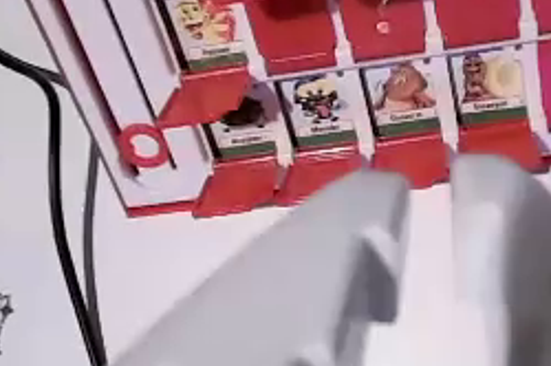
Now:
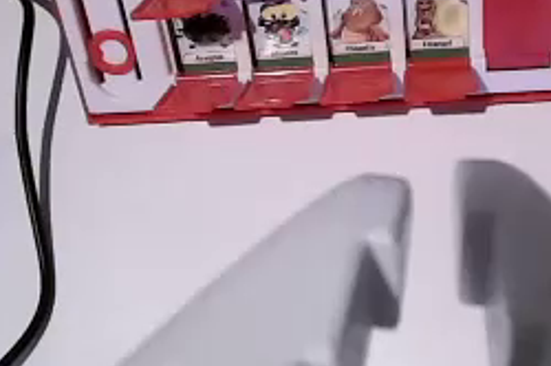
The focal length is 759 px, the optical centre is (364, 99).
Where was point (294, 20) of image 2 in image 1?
[332, 95]
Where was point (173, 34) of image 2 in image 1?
[204, 121]
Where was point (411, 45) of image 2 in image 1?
[461, 109]
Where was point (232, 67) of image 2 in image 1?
[271, 148]
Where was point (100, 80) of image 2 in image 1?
[134, 174]
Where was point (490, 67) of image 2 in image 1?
out of view
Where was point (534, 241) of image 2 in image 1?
on the gripper
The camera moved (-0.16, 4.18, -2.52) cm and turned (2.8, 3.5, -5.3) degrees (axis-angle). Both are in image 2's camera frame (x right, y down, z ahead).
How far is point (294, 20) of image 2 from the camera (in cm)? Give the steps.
Match in image 1: (332, 95)
Lens distortion: small
Without the rotation = (332, 95) rotated by (-2.8, -3.5, 5.3) degrees = (284, 127)
Shift in y = 127 - 20 = 107 px
Pixels from centre = 127 - 99 = 28 px
Depth = (focal length × move down - pixels from centre × move ahead) / shift = (759 × 4.18 - 28 × (-2.52)) / 107 = (3172.62 - (-70.56)) / 107 = 3243.18 / 107 = 30.3 cm
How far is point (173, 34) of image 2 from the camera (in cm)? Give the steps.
Match in image 1: (204, 121)
Lens distortion: small
Without the rotation = (204, 121) rotated by (-2.8, -3.5, 5.3) degrees = (151, 141)
Shift in y = 141 - 34 = 107 px
Pixels from centre = 141 - 99 = 42 px
Depth = (focal length × move down - pixels from centre × move ahead) / shift = (759 × 4.18 - 42 × (-2.52)) / 107 = (3172.62 - (-105.84)) / 107 = 3278.46 / 107 = 30.6 cm
